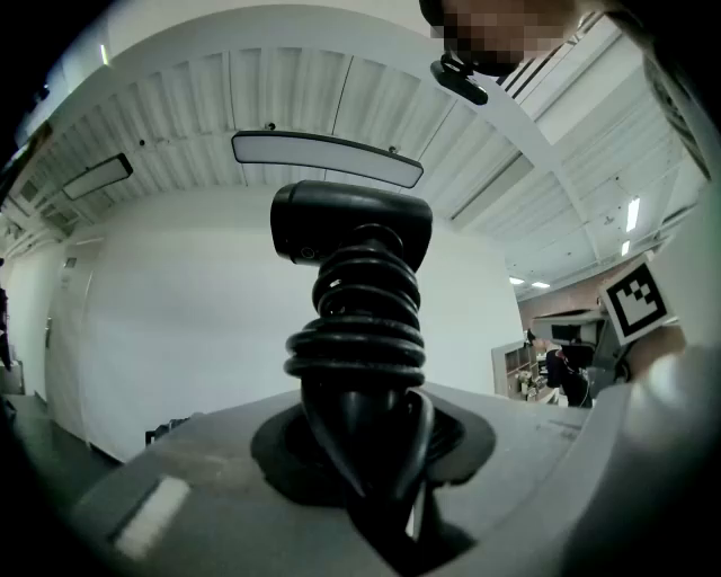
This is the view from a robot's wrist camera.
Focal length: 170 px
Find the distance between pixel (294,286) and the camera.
Depth: 110.2 cm.
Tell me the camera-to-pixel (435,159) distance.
112.9 cm from the camera.
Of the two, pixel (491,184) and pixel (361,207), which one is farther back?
Pixel (491,184), I'd say.
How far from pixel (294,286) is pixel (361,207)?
My estimate is 110.0 cm.
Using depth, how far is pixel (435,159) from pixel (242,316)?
It's about 185.2 cm.
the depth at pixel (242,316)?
93.7 cm, roughly.
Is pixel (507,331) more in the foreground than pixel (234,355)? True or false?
False.
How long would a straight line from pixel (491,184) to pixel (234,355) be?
About 252.7 cm apart.
